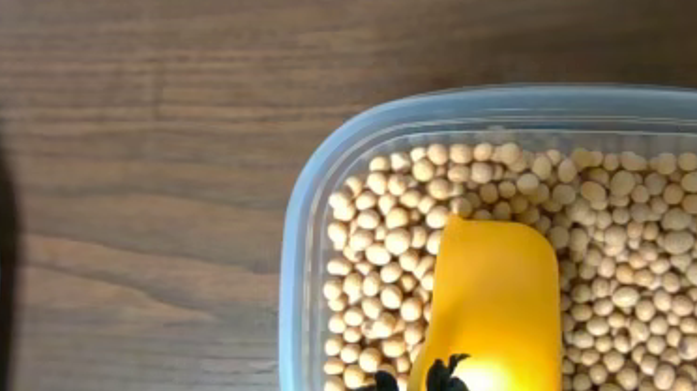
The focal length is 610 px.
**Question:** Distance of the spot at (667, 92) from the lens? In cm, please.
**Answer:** 15.6

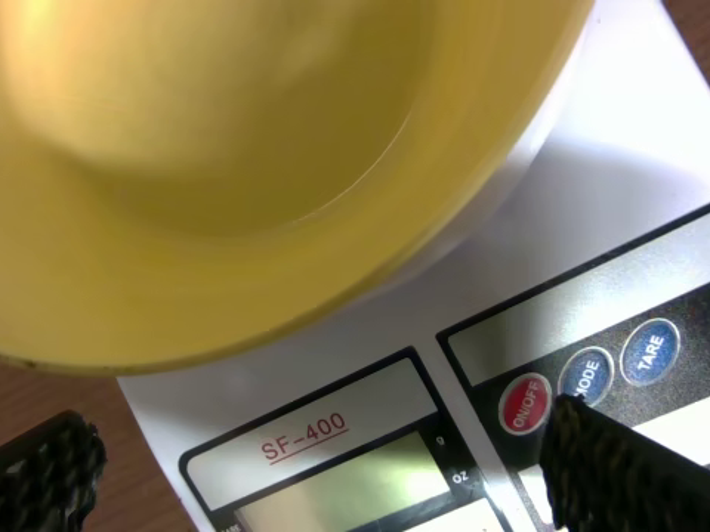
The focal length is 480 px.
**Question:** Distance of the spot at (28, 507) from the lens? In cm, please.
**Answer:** 7.2

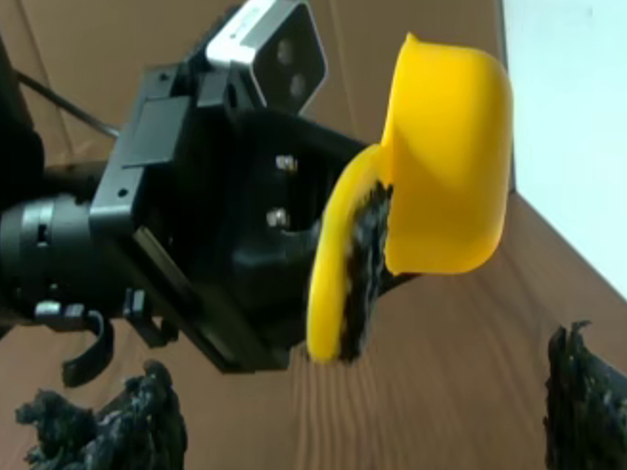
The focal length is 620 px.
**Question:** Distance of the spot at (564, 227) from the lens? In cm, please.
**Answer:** 75.2

